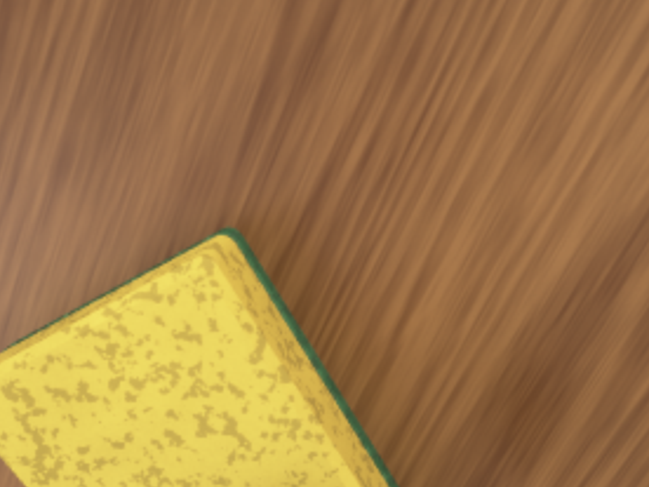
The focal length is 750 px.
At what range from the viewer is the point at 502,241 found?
16.0 centimetres

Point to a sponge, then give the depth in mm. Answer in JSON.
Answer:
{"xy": [210, 443], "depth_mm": 150}

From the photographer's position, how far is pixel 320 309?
0.168 m

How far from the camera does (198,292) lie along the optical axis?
0.142 m

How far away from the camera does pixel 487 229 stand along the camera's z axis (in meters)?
0.160

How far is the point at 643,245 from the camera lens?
0.157 metres

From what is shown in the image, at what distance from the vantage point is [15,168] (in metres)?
0.168

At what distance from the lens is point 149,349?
14.6 centimetres
